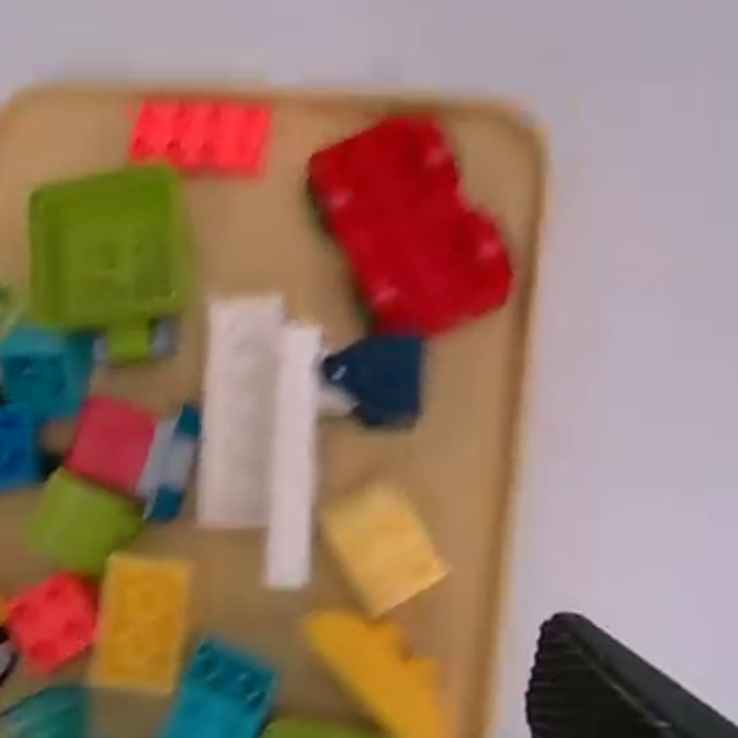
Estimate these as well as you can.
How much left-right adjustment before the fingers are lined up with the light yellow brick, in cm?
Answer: It comes to 4.9 cm to the right.
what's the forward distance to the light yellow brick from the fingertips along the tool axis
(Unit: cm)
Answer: About 17.8 cm along the axis.
